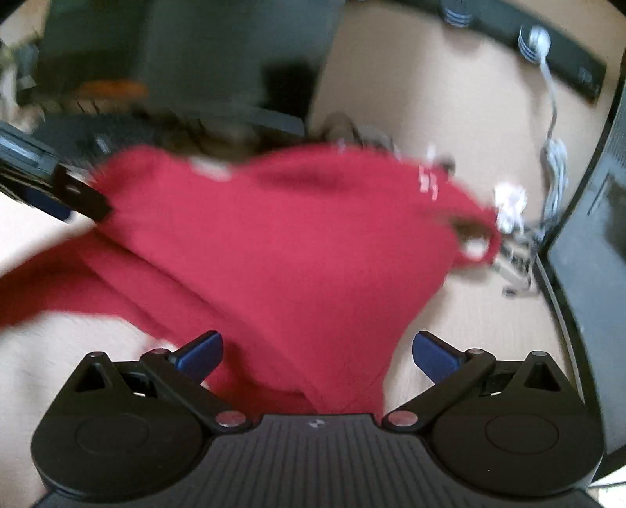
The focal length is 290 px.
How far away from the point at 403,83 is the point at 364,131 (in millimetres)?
105

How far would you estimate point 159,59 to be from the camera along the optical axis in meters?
0.273

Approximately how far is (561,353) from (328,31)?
42.3cm

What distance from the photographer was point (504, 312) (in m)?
0.264

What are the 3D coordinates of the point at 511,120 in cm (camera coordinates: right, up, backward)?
(30.4, 24.0, -34.4)

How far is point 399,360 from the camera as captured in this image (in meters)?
0.197

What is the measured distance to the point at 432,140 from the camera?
41.5 centimetres

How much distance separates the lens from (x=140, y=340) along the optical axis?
0.539ft

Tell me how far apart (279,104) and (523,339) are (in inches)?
13.98

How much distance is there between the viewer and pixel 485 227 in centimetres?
26.9

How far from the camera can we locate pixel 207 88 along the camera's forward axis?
0.284 meters

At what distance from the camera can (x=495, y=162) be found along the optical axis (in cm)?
39.4

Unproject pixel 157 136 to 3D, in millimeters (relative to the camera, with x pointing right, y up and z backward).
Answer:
(-223, 184, -323)

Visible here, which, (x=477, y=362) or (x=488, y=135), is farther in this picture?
(x=488, y=135)

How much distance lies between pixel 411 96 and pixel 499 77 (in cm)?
15.4

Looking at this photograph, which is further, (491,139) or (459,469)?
(491,139)

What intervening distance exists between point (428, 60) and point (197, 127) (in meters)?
0.375

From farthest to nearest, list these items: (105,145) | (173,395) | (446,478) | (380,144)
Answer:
1. (380,144)
2. (105,145)
3. (173,395)
4. (446,478)

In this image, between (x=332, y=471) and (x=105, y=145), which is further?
(x=105, y=145)

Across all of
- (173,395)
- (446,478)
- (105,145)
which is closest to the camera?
(446,478)

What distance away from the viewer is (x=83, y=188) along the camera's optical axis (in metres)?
0.154

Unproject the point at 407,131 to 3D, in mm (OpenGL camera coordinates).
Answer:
(141, 225, -418)

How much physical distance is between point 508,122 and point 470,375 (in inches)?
18.17
